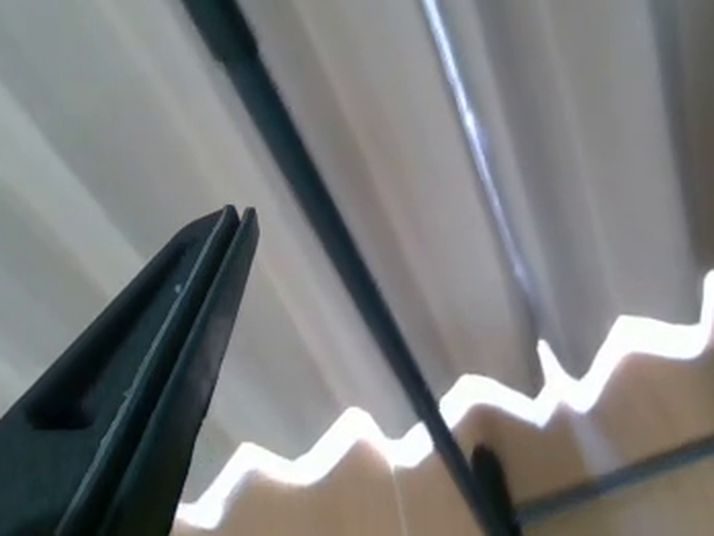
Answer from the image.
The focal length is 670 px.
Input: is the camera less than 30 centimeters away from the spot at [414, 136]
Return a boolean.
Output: False
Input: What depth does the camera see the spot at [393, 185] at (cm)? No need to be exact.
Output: Roughly 64 centimeters from the viewpoint.
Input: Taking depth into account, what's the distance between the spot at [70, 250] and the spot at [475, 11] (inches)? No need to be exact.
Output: I get 17 inches.
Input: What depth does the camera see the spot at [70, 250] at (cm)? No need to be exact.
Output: Close to 67 centimeters.
